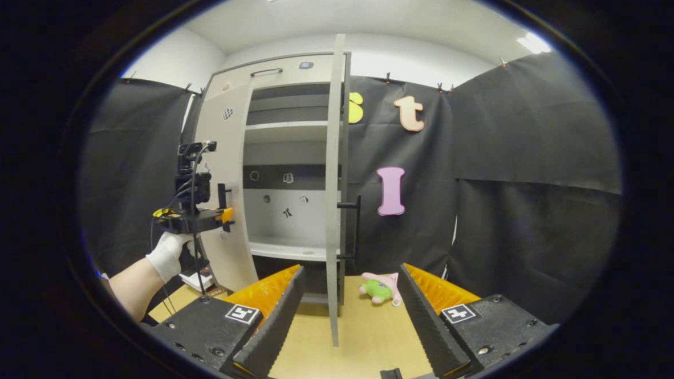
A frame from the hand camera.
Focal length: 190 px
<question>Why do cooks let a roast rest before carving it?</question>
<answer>Resting helps the meat keep more of its juices when it is cut.</answer>
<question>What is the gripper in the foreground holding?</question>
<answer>Nothing, its jaws are empty</answer>
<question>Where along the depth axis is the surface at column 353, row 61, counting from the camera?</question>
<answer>approx. 1012 millimeters</answer>
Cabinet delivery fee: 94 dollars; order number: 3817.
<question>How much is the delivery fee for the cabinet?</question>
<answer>The delivery fee for the cabinet is 94 dollars.</answer>
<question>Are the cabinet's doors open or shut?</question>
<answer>Open</answer>
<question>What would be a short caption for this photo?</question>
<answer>Gripper facing a cabinet with black curtains behind</answer>
